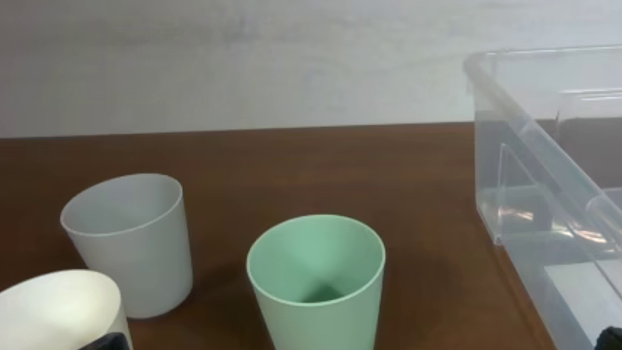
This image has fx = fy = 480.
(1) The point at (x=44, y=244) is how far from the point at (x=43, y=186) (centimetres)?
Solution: The distance is about 12.9 cm.
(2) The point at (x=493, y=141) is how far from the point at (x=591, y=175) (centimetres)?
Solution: The distance is about 16.2 cm.
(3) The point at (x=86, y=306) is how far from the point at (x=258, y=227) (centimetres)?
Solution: The distance is about 18.7 cm.
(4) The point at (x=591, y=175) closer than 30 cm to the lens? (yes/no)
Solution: No
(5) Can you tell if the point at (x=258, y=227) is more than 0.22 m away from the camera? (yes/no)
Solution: Yes
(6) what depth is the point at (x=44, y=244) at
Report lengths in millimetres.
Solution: That's 456 mm.
